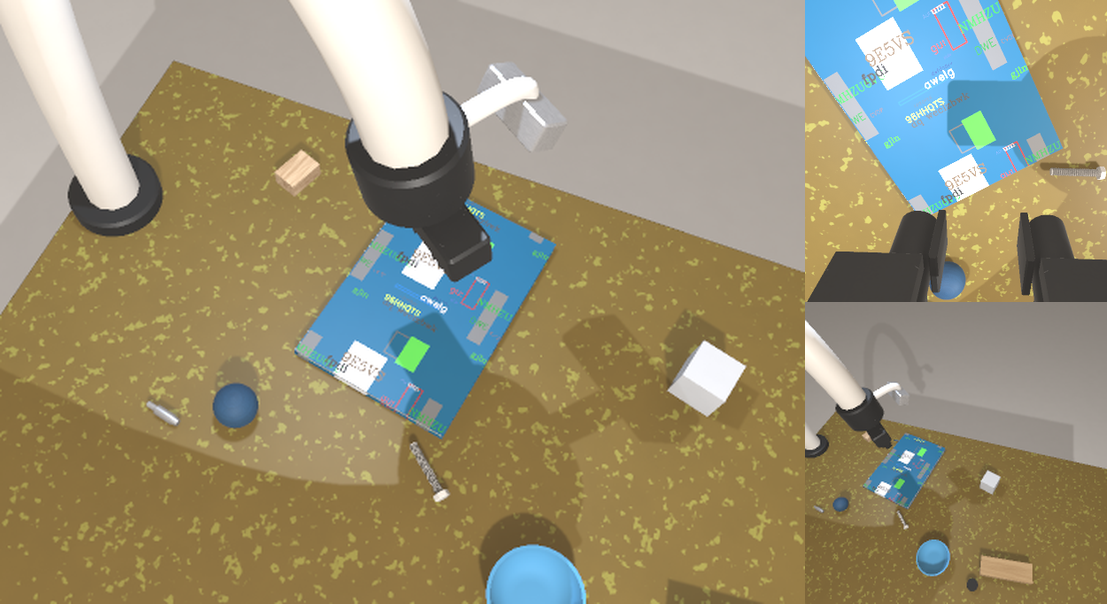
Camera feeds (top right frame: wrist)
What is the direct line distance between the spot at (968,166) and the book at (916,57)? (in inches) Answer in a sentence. The spot at (968,166) and the book at (916,57) are 4.2 in apart.
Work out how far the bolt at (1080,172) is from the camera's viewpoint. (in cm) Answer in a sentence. Seen from the camera, the bolt at (1080,172) lies at a depth of 30.0 cm.
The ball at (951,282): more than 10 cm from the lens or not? yes
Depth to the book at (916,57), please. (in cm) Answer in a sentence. Along the camera's viewing axis, the book at (916,57) is 27.1 cm out.
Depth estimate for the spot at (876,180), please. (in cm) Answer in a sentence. The spot at (876,180) sits 31.7 cm from the camera.
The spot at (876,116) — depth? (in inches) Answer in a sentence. The spot at (876,116) is at a depth of 11.3 in.
